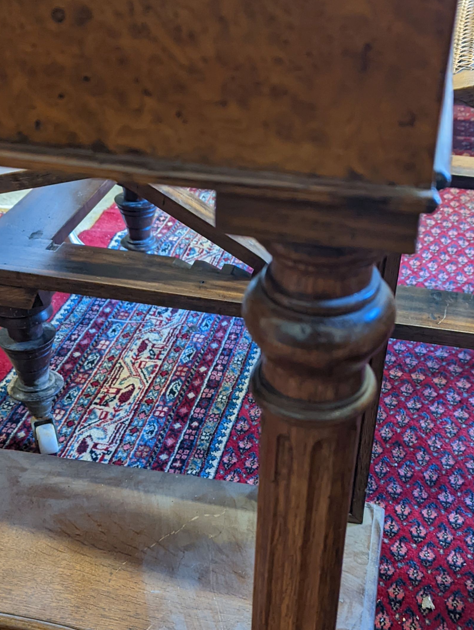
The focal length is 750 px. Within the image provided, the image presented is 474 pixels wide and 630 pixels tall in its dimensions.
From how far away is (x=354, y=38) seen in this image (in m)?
0.29

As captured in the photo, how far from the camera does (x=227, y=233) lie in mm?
357

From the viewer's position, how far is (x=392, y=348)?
5.35 feet

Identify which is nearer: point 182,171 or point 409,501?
point 182,171

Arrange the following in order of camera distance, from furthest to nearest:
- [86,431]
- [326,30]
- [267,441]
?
[86,431] → [267,441] → [326,30]

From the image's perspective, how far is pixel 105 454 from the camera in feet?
4.46

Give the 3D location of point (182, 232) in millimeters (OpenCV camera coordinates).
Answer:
(-140, -214, 1989)

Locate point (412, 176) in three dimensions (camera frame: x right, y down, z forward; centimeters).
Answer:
(7, -6, 31)

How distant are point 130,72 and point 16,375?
3.92 feet

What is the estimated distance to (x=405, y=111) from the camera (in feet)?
0.99

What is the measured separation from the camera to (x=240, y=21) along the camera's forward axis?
306 millimetres

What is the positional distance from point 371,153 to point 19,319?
98 centimetres

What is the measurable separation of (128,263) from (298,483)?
2.78 feet

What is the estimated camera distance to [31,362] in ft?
4.11

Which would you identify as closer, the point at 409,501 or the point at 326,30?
the point at 326,30

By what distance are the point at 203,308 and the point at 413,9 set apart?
0.92 meters

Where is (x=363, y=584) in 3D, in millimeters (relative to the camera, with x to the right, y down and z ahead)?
(164, 349, 938)

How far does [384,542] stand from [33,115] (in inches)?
39.4

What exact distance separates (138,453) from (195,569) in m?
0.43

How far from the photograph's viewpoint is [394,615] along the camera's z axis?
1059 millimetres

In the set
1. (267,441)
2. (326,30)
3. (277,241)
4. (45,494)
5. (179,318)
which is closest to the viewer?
(326,30)

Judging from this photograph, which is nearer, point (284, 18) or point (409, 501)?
point (284, 18)

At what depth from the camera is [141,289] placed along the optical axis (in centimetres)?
119
